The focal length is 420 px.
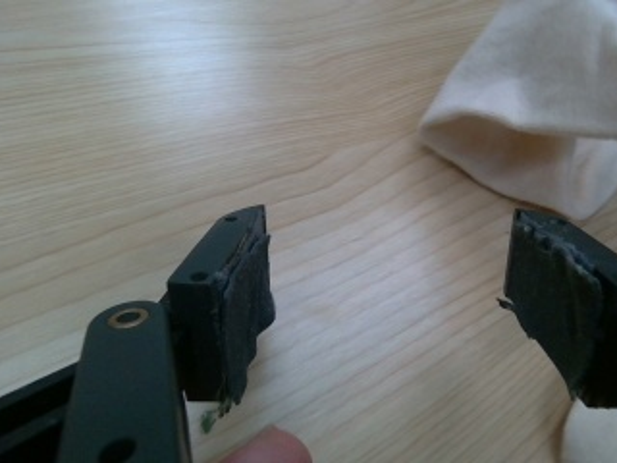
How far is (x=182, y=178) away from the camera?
0.459 feet

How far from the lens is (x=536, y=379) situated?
11.6 centimetres

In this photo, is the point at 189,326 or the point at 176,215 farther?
the point at 176,215

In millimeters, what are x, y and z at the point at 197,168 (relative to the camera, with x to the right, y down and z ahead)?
(-36, -21, 143)

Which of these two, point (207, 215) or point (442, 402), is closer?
point (442, 402)

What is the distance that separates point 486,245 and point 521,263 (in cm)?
5.4

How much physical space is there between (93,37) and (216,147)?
0.245 ft

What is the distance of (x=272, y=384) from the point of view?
0.11m

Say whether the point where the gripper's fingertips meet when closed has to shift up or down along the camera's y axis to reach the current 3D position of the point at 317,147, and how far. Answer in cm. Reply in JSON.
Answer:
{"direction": "up", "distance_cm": 3.9}

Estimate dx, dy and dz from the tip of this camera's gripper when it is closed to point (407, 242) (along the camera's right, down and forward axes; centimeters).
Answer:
(1.3, -0.4, 2.5)

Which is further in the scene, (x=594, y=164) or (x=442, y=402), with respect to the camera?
(x=594, y=164)

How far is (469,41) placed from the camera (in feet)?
0.70

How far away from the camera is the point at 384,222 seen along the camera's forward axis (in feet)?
0.46

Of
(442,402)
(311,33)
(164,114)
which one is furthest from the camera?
(311,33)

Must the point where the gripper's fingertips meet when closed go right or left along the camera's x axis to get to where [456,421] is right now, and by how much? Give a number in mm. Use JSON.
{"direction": "right", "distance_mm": 19}

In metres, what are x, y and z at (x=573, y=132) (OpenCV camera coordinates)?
(0.082, -0.031, 0.121)

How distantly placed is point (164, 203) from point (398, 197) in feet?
0.25

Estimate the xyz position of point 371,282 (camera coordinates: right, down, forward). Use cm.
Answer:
(1.9, 1.6, 12.7)

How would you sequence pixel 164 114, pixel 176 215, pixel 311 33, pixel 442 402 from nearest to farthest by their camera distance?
1. pixel 442 402
2. pixel 176 215
3. pixel 164 114
4. pixel 311 33

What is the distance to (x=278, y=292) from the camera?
0.12m

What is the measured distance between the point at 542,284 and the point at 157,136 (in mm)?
128

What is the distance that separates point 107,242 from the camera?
124 millimetres

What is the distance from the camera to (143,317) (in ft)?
0.23

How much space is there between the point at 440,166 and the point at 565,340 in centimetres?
9.7

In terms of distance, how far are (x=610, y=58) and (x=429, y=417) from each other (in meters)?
0.11

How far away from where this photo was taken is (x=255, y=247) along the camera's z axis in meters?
0.09

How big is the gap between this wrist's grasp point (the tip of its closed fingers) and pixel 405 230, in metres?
0.03
